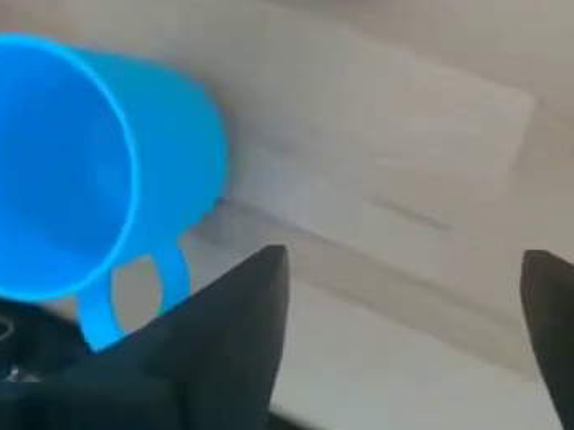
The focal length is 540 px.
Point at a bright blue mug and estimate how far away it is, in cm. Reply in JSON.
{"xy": [62, 152], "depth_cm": 24.3}
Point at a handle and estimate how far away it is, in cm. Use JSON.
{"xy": [95, 306], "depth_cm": 19.3}
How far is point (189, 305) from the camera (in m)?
0.07
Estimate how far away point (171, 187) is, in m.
0.19
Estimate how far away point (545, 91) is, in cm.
22.7
